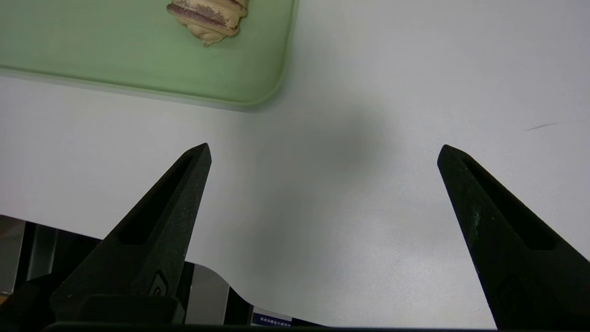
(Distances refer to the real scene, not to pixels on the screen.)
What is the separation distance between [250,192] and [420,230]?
143 mm

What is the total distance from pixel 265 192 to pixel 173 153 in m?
0.093

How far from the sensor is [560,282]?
61 mm

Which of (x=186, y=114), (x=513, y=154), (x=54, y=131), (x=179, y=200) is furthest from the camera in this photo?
(x=54, y=131)

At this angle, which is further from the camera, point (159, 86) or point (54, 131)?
point (54, 131)

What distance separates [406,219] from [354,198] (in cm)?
4.4

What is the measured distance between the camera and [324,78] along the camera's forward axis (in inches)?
9.79

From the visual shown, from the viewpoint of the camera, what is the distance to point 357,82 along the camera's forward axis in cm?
24.4

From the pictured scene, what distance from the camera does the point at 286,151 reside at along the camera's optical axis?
0.834 ft

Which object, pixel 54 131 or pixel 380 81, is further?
pixel 54 131

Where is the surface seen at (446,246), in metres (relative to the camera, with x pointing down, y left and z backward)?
(0.061, -0.117, -0.234)

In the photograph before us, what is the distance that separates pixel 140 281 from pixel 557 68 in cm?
29.4

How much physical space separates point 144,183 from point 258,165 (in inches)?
4.37

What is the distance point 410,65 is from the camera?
0.780 feet

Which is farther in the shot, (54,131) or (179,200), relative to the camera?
(54,131)

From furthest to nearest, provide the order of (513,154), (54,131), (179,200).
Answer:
(54,131)
(513,154)
(179,200)

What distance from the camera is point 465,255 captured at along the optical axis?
232mm

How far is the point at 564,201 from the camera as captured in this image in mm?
220

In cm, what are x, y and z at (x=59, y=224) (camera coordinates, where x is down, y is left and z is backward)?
(5.5, 23.4, -29.1)

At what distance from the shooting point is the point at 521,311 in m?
0.068

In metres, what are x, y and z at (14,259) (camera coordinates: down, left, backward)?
(0.130, 0.400, -0.420)

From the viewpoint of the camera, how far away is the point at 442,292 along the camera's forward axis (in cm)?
23.4

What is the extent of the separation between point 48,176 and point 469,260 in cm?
38.9
